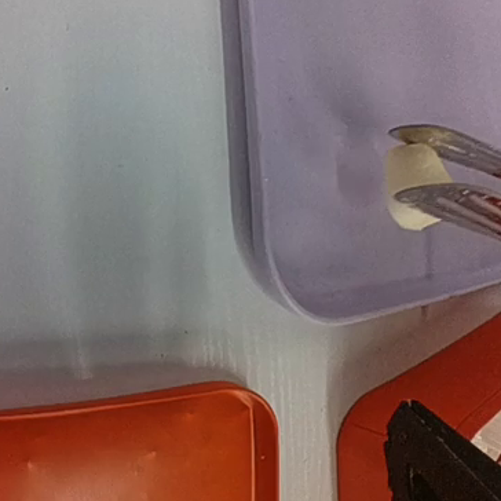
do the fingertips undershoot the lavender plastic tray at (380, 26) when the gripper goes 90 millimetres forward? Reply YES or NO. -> YES.
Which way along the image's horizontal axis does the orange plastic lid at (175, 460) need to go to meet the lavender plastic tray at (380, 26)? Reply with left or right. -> right
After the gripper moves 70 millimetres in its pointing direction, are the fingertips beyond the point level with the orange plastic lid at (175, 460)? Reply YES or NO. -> YES.
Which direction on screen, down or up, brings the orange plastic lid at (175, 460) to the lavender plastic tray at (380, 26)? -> up
